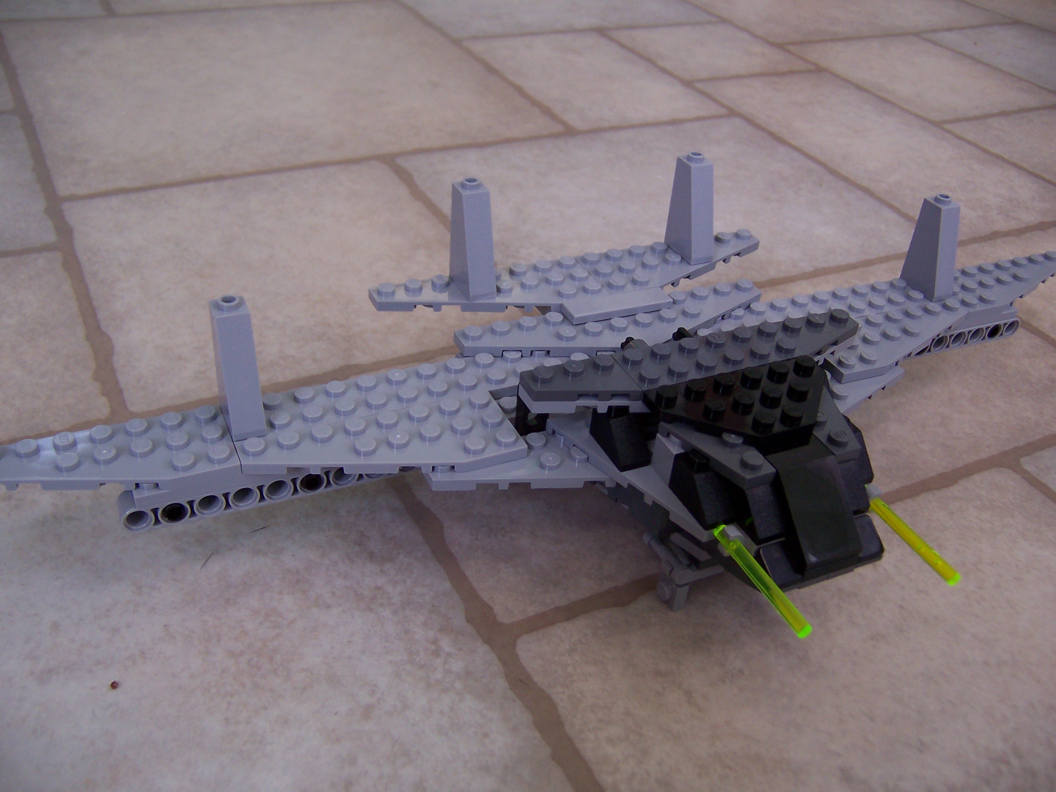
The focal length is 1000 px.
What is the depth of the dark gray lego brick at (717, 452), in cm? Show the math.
Edges: (675, 422), (767, 483)
Real size ≈ 2.4 cm
Size in the image = √((767 − 675)² + (483 − 422)²) = 110 px
Distance from the camera = focal length × real size ÷ size in the image = 1000 × 2.4 ÷ 110 = 21.8 cm
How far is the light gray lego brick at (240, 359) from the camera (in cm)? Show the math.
Edges: (225, 295), (246, 439)
Real size ≈ 3.3 cm
Size in the image = √((246 − 225)² + (439 − 295)²) = 146 px
Distance from the camera = focal length × real size ÷ size in the image = 1000 × 3.3 ÷ 146 = 22.6 cm
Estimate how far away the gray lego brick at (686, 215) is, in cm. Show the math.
Edges: (689, 152), (691, 264)
Real size ≈ 3.4 cm
Size in the image = √((691 − 689)² + (264 − 152)²) = 112 px
Distance from the camera = focal length × real size ÷ size in the image = 1000 × 3.4 ÷ 112 = 30.4 cm
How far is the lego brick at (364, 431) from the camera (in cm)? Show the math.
Edges: (236, 445), (517, 434)
Real size ≈ 6.6 cm
Size in the image = √((517 − 236)² + (445 − 434)²) = 281 px
Distance from the camera = focal length × real size ÷ size in the image = 1000 × 6.6 ÷ 281 = 23.5 cm
